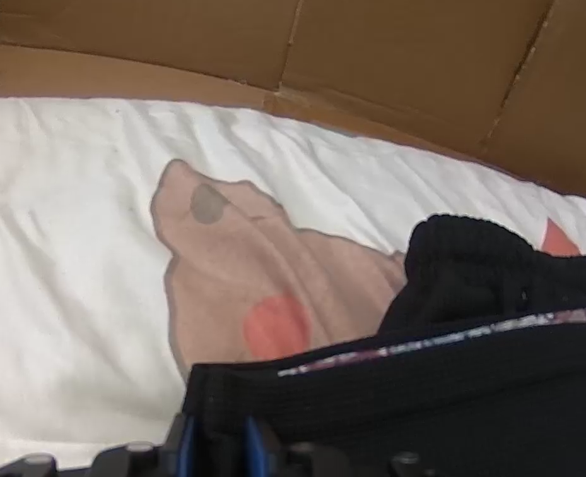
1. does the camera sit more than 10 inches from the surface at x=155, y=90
yep
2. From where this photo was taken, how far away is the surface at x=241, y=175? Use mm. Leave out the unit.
257
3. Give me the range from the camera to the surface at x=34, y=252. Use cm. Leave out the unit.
17.9
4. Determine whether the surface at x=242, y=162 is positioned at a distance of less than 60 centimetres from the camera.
yep
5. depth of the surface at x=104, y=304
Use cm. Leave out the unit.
17.0
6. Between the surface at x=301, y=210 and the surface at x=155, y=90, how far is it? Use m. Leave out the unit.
0.199
